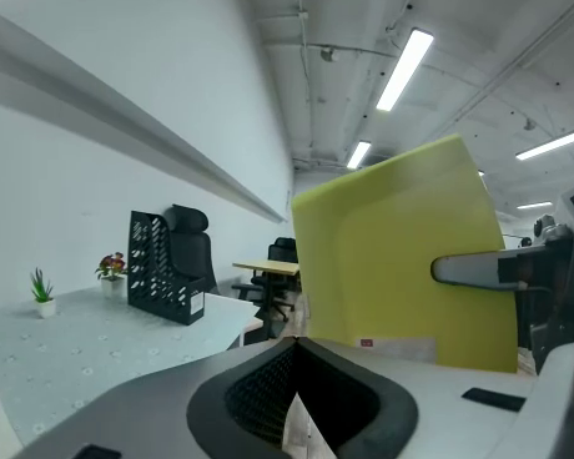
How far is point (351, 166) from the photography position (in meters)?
4.04

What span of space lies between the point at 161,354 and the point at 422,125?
4.32m

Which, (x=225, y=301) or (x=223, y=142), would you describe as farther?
(x=223, y=142)

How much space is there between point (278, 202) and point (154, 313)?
327.7cm

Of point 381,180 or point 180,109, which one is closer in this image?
point 381,180

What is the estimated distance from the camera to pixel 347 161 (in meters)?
4.61

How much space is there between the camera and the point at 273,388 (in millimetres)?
73

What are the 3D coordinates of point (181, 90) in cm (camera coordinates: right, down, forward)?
(-53.9, -71.7, 78.4)

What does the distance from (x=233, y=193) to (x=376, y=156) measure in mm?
3739

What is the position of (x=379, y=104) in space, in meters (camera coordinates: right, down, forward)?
(1.128, -1.579, 1.967)

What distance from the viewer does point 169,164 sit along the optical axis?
3.331 ft

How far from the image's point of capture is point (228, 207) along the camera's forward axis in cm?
192.7

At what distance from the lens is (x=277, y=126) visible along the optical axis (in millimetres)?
2785

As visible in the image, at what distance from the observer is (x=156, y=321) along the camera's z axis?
0.45 metres

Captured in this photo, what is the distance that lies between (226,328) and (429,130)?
4325 mm

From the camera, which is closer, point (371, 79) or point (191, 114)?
point (191, 114)

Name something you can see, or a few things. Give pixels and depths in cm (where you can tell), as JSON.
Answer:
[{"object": "folder", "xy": [408, 248], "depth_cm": 16.2}, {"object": "file holder", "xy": [161, 270]}]

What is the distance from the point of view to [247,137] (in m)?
1.76
